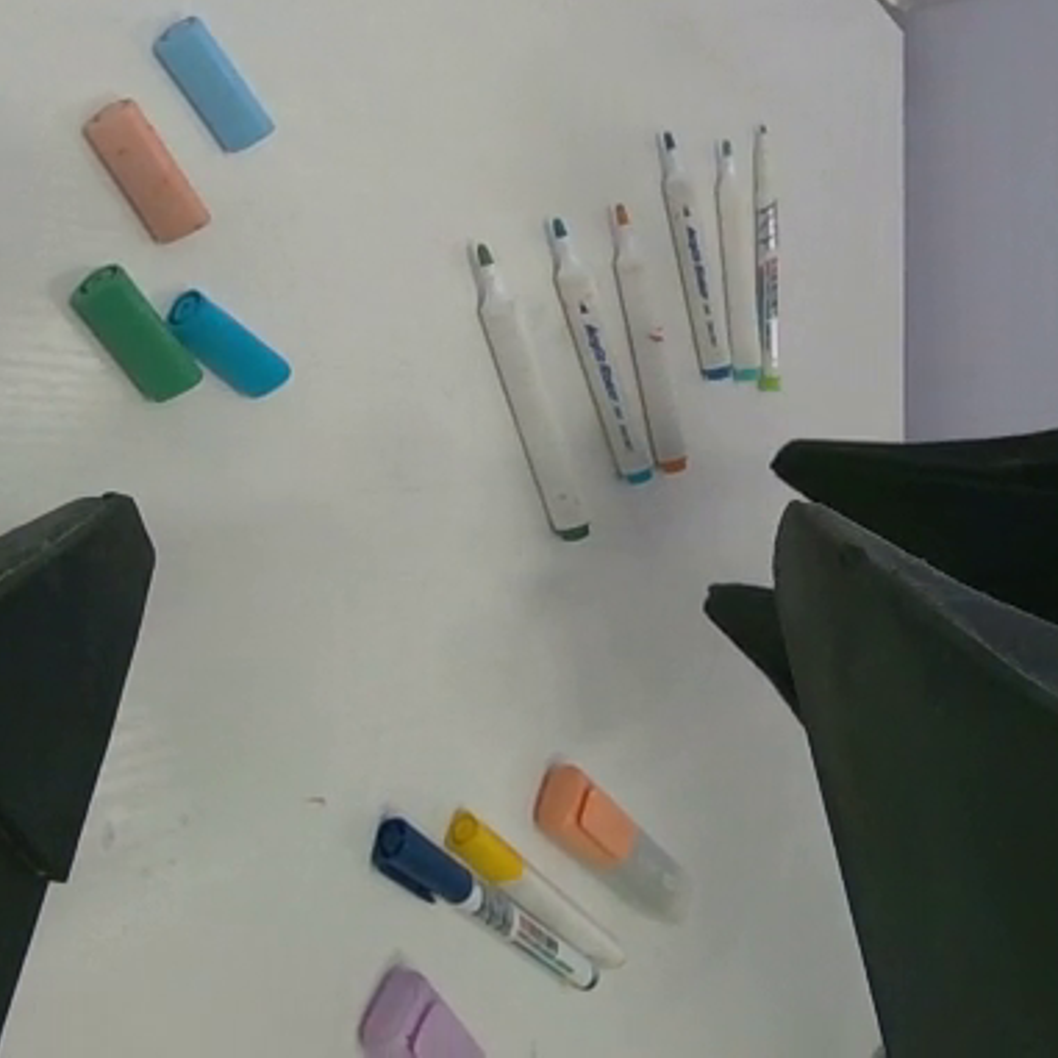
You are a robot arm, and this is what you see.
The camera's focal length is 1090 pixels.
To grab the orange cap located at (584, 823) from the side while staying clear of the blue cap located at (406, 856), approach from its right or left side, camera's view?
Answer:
right
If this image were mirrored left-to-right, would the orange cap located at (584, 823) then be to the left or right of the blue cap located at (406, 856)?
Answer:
left
